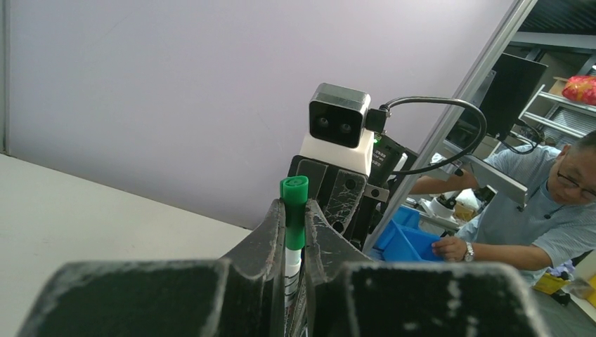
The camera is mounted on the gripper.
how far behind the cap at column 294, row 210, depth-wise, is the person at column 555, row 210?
Approx. 31.8 inches.
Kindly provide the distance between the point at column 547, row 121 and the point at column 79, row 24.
Approx. 189.0 inches.
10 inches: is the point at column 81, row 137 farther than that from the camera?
Yes.
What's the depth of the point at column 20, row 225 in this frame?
Approx. 22.6 inches.
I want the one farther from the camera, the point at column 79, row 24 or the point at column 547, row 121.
The point at column 547, row 121.
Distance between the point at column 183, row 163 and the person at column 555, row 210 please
Approx. 44.4 inches.
